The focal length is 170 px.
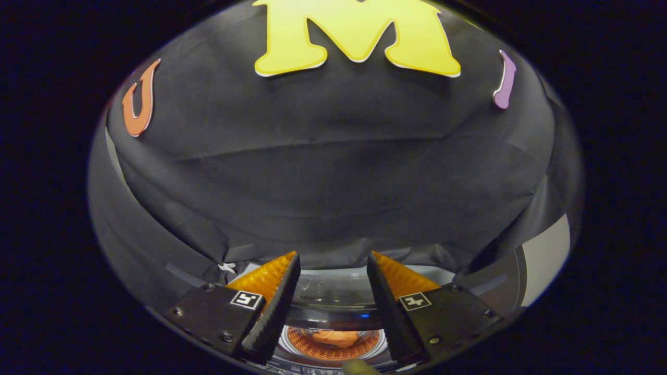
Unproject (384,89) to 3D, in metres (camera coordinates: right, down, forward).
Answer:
(0.082, -0.204, 0.238)

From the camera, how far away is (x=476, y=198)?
1.594ft

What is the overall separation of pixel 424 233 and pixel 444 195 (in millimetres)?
263

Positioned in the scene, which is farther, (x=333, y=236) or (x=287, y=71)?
(x=333, y=236)

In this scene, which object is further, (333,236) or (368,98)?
(333,236)

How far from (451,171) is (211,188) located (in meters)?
0.70

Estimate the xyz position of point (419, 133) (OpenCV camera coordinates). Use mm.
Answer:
(174, -139, 310)

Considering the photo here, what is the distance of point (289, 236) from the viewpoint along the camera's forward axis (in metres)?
0.59

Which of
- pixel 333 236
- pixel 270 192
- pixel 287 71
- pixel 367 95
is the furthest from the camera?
pixel 333 236

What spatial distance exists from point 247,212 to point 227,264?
0.68 meters

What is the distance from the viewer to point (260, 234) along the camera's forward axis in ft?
1.93

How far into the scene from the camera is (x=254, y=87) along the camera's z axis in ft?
0.70

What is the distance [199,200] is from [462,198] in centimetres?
92.7

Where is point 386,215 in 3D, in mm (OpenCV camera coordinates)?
(154, 94, 518)

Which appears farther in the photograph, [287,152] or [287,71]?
[287,152]

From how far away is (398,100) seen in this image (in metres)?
0.26

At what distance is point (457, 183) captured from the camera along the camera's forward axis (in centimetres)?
42.7

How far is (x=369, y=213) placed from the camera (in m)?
0.51

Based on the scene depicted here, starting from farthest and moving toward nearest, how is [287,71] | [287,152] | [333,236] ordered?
[333,236] > [287,152] > [287,71]

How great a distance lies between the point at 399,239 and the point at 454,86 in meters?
0.67

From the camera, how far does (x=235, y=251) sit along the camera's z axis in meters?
0.71

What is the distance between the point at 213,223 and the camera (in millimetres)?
528

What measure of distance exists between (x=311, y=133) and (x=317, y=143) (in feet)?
0.09
